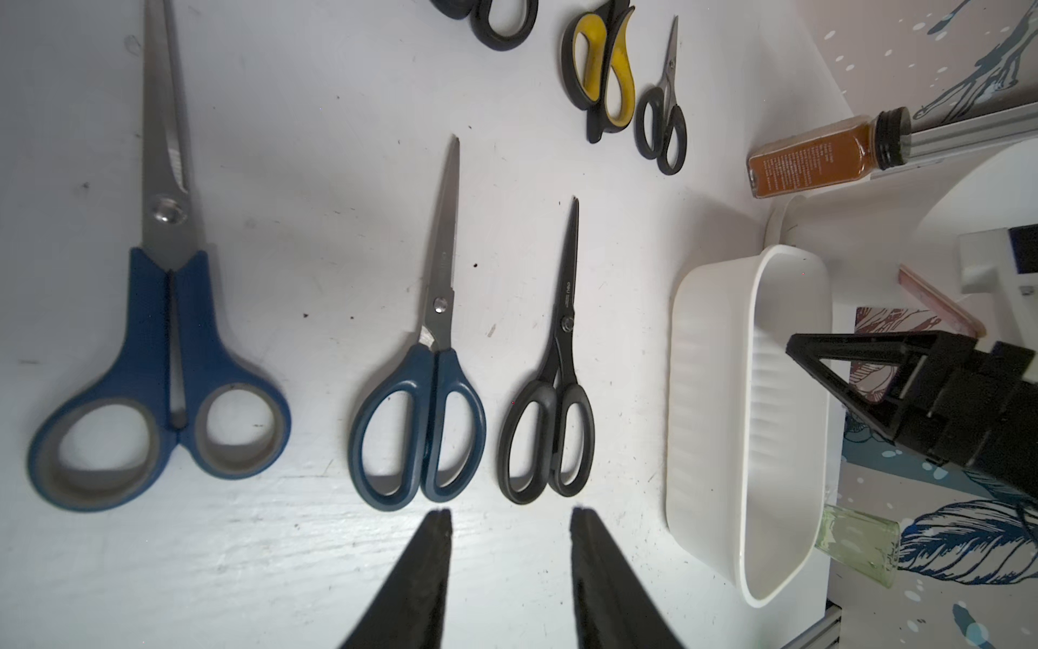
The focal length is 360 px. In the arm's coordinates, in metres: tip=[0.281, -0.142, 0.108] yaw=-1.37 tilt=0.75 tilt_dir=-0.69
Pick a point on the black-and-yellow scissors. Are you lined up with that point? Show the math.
Black-and-yellow scissors: pixel (600, 25)
Where the gripper would land if it went straight down: (394, 425)
Offset right in the image ≈ 0.127 m
Offset up in the image ≈ 0.219 m
Image right, in the arm's axes = (cos(yaw), sin(yaw)) = (cos(-1.37), sin(-1.37)) = (0.199, -0.980)
Image up, in the arm's axes = (-sin(yaw), cos(yaw)) = (0.980, 0.199)
Move = offset right × image right + offset up × image up = 0.127 × (0.199, -0.980) + 0.219 × (0.980, 0.199) = (0.240, -0.081) m
New position = tip + move = (0.281, -0.142) + (0.240, -0.081) = (0.521, -0.223) m
Length of the move = √(0.240² + (-0.081)²) = 0.253 m
Lined up (within 0.02 m)? 0.253 ≥ 0.02, so no
